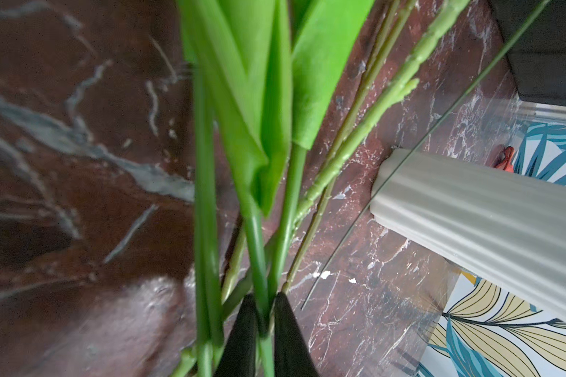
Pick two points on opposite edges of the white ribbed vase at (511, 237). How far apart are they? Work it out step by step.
Physical span ≈ 5.5 cm
Edges: (489, 280), (542, 181)
Apparent span = √((542 − 489)² + (280 − 181)²) = 112 px
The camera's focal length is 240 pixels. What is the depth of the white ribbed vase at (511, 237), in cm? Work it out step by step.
Depth = focal length × physical span ÷ apparent span = 240 × 5.5 ÷ 112 = 11.8 cm
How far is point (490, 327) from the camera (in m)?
0.626
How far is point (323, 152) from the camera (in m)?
0.128
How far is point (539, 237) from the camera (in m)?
0.109
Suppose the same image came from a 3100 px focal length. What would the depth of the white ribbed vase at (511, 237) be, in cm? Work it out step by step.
Depth = focal length × physical span ÷ apparent span = 3100 × 5.5 ÷ 112 = 152.2 cm
